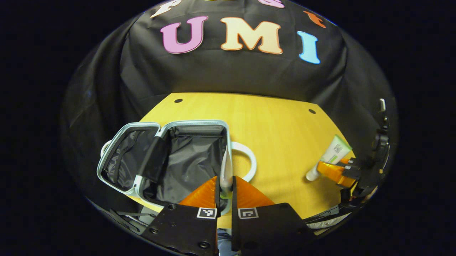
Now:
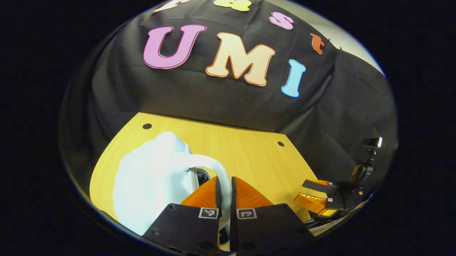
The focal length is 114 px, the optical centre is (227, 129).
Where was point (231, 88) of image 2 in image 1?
[249, 58]
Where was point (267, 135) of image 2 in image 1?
[297, 103]
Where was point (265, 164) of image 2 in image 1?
[293, 130]
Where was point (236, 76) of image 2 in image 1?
[250, 47]
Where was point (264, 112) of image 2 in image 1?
[290, 80]
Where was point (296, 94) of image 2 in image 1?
[317, 61]
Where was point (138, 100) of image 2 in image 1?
[169, 82]
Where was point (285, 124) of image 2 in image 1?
[316, 93]
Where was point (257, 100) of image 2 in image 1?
[279, 67]
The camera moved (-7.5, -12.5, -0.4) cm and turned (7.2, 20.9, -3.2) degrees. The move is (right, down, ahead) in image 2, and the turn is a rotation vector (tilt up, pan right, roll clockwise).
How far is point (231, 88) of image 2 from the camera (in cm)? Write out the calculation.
In image 1: (249, 58)
Lens distortion: too large to triangulate
Estimated depth ≈ 58.9 cm
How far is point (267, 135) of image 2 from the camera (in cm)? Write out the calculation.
In image 1: (297, 103)
Lens distortion: too large to triangulate
Estimated depth ≈ 80.2 cm
